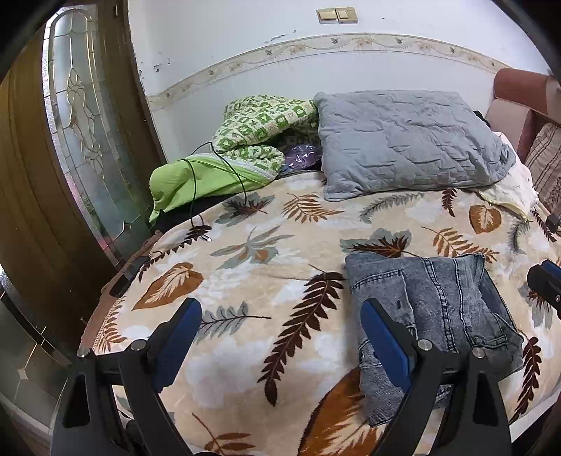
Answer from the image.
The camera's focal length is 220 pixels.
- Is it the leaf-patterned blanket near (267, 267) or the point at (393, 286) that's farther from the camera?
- The leaf-patterned blanket near (267, 267).
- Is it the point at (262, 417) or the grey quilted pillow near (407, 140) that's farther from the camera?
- The grey quilted pillow near (407, 140).
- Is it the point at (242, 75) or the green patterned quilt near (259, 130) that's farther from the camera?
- The point at (242, 75).
